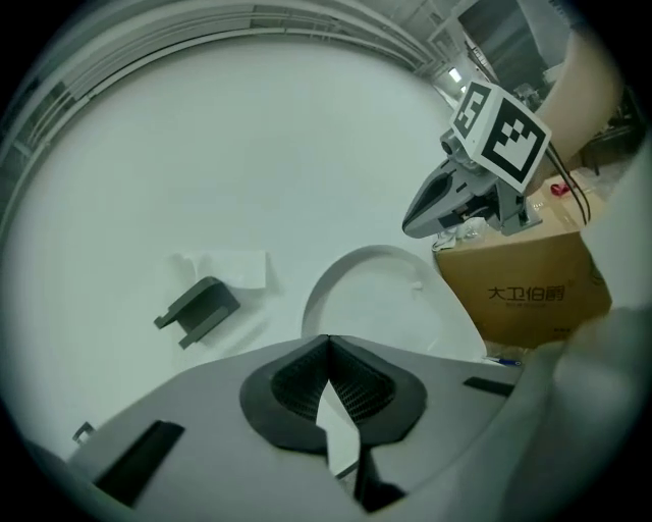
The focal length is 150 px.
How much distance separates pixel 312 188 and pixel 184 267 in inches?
16.26

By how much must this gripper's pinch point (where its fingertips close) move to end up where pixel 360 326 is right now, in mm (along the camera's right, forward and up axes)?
(58, 181, -80)

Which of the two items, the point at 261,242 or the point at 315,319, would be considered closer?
the point at 315,319

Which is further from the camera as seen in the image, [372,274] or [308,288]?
[308,288]

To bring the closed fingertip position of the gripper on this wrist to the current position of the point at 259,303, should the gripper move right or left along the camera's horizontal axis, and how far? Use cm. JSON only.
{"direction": "left", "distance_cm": 18.6}

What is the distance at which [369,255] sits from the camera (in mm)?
317

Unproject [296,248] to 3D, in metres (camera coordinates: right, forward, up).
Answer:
(-0.085, 0.429, 0.033)

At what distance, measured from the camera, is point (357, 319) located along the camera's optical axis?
0.293 meters

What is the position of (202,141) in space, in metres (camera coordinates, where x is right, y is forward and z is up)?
(-0.396, 0.335, 0.377)

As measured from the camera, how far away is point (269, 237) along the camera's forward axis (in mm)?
403

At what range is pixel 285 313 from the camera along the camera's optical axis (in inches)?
15.78

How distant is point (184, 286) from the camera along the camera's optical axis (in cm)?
26.0

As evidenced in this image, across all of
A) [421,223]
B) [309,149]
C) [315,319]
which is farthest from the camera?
[309,149]

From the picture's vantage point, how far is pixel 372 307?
1.000ft

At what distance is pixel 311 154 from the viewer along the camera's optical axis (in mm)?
473

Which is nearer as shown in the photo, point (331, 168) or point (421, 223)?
point (421, 223)

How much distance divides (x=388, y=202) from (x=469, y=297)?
0.611m

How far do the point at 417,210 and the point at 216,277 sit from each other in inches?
16.61

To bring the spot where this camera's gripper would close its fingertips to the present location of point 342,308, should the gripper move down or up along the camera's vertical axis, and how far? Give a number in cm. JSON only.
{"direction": "down", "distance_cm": 4.1}

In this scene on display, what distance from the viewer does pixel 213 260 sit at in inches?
13.19

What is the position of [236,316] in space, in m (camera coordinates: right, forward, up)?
(-0.233, 0.353, -0.146)

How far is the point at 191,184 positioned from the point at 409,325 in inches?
26.60

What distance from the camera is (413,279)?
1.082 feet

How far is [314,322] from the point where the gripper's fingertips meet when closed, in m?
0.173

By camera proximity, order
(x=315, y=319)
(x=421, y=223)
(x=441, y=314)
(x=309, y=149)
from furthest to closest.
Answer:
(x=309, y=149) > (x=441, y=314) > (x=315, y=319) > (x=421, y=223)

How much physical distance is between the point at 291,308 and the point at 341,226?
292mm

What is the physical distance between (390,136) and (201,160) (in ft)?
2.839
